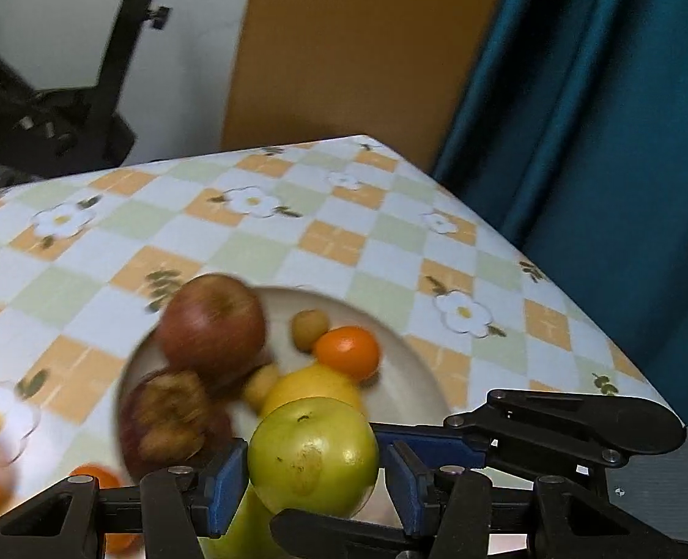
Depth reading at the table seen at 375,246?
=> Depth: 0.424 m.
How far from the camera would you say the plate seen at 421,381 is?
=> It's 0.285 m away.
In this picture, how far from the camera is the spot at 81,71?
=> Its depth is about 0.995 m.
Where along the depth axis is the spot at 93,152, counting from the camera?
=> Roughly 0.899 m.
